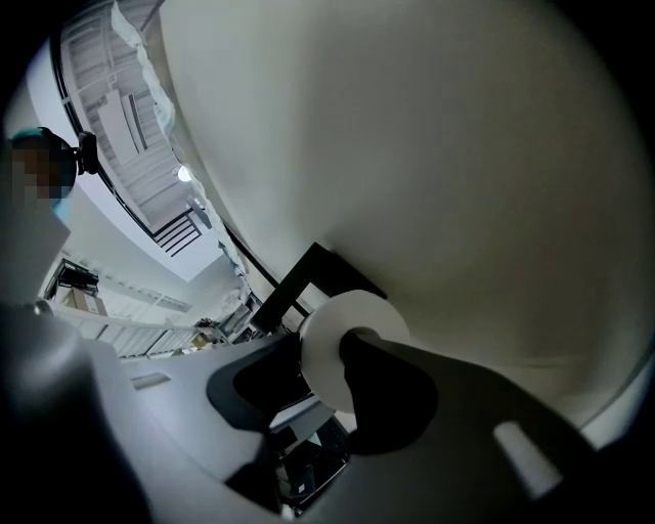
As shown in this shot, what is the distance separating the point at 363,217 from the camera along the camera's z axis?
9.7 centimetres

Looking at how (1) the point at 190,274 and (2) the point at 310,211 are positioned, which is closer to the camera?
(2) the point at 310,211

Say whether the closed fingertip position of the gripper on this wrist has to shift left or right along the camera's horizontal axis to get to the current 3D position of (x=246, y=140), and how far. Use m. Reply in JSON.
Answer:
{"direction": "left", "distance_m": 0.067}

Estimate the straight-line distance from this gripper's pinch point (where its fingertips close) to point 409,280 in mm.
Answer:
81

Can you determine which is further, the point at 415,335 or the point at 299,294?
the point at 415,335

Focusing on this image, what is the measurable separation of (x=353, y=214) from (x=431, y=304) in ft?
0.314

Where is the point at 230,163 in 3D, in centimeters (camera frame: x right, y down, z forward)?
(-12.9, -13.1, 17.2)

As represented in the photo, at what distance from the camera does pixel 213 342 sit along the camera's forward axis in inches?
86.05

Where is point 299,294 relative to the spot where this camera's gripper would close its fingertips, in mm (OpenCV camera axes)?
(-17, -20, 35)

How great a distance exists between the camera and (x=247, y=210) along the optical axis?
0.905ft

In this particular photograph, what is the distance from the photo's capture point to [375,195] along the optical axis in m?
0.079

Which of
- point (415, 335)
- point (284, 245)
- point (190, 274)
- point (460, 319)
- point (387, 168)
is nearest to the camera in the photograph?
point (387, 168)

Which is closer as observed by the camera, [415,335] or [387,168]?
[387,168]

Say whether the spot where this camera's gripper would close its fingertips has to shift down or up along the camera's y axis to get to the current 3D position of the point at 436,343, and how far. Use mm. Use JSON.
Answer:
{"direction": "down", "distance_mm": 49}

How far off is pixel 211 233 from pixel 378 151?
3.210 m

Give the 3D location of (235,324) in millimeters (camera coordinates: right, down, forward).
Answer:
(-1903, 1407, 2890)

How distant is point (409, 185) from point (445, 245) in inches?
1.43

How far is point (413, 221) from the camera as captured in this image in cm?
7.3

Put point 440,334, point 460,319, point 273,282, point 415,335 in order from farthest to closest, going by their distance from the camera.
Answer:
point 273,282
point 415,335
point 440,334
point 460,319

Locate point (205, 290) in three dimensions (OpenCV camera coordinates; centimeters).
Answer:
(-235.9, 61.2, 256.9)

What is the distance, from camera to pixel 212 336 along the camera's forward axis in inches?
91.11

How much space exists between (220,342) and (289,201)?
353.6 cm

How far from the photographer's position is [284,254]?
0.319 m

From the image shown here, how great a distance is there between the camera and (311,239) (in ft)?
0.572

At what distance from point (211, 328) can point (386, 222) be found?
142.65 inches

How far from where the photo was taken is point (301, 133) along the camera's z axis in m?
0.077

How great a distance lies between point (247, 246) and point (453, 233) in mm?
881
